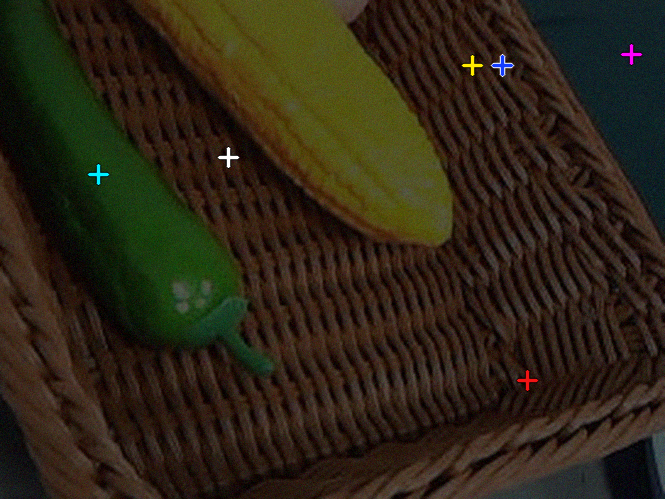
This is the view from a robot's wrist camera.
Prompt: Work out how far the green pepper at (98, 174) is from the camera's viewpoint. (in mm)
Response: 302 mm

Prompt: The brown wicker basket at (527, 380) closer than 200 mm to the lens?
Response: no

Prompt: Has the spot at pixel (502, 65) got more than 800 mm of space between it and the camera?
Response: no

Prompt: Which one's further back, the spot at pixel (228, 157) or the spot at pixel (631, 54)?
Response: the spot at pixel (631, 54)

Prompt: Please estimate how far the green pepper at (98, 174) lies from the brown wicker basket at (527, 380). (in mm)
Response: 145 mm

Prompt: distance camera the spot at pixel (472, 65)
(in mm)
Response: 380 mm

